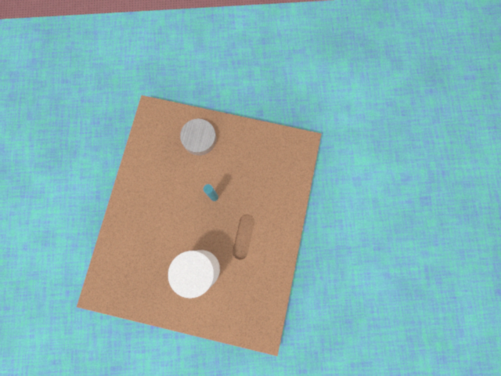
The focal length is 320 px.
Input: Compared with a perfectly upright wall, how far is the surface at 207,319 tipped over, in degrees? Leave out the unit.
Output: 90
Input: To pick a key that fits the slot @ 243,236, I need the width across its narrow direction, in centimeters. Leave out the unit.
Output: 1.4
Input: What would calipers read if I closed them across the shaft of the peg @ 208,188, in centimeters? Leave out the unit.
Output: 0.8
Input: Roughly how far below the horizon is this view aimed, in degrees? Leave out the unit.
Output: 80
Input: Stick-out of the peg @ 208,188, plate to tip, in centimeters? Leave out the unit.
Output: 4.6
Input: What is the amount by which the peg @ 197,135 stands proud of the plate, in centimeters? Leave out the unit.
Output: 1.2
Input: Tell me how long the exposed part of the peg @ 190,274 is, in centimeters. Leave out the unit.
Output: 4.9
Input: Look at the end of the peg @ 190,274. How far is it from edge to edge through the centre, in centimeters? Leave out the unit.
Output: 3.5
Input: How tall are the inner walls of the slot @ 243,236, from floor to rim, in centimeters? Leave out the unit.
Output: 0.5
